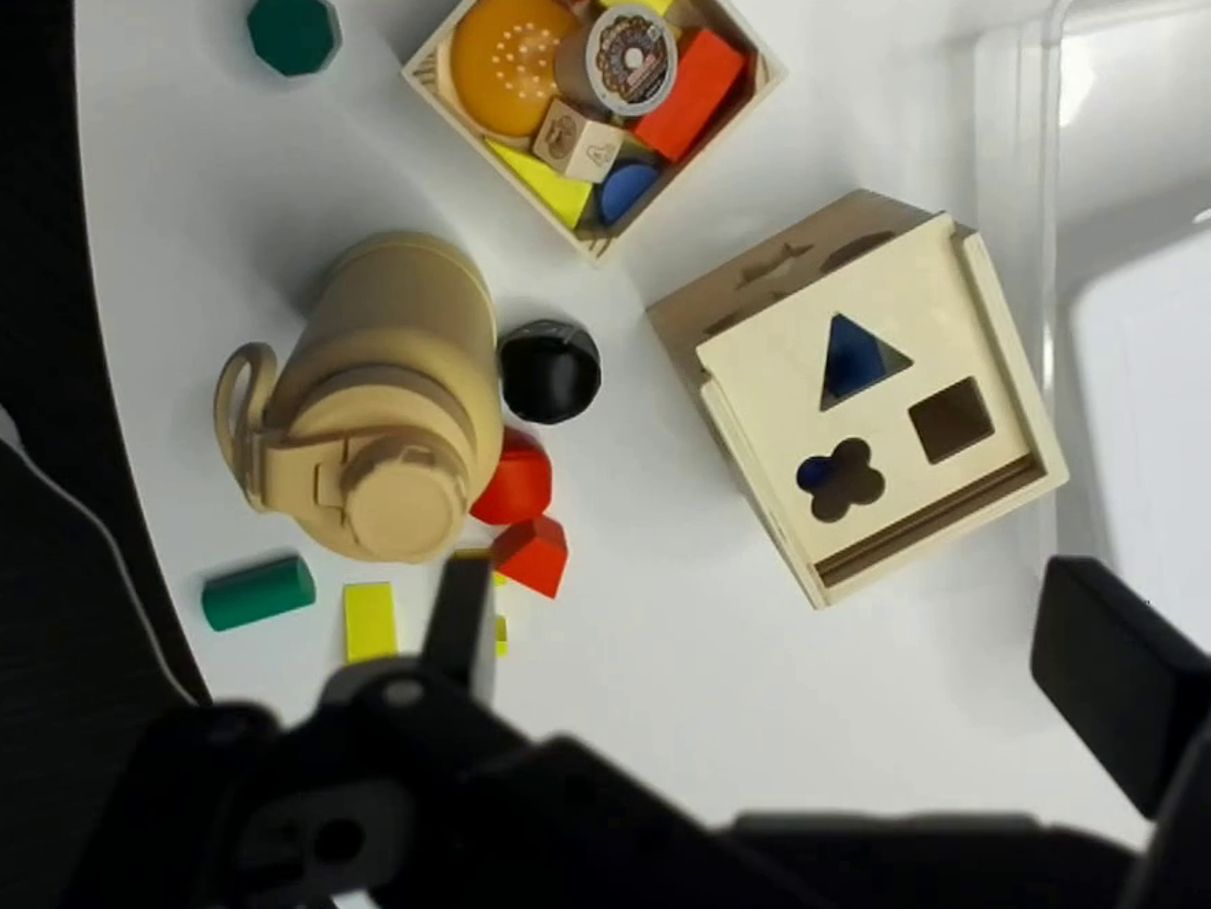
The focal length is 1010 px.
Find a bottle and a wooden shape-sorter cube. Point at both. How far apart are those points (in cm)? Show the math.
Bottle: at (420, 305), depth ≈ 41.3 cm
Wooden shape-sorter cube: at (882, 407), depth ≈ 48.7 cm
Offset in the image plane ≈ 21.5 cm
Depth offset = 48.7 − 41.3 = 7.4 cm
Distance = √(offset in the image plane² + depth offset²) = √(21.5² + 7.4²) = 22.7 cm
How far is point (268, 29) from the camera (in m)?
0.463
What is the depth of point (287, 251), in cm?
53.8
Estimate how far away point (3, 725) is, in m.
1.360
